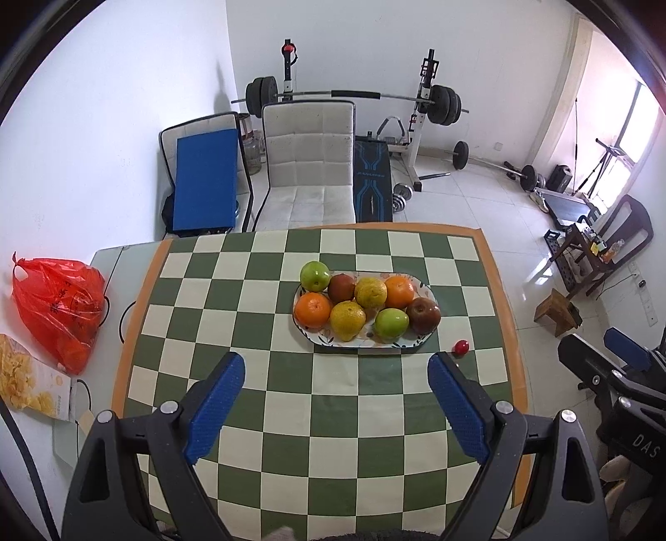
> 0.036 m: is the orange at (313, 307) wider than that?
Yes.
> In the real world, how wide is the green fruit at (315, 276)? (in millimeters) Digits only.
54
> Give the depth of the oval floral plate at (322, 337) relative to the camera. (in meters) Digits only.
0.452
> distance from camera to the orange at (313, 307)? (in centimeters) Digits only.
43.4
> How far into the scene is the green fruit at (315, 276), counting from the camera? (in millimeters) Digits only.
449
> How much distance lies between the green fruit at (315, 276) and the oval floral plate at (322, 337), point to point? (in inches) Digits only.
4.3
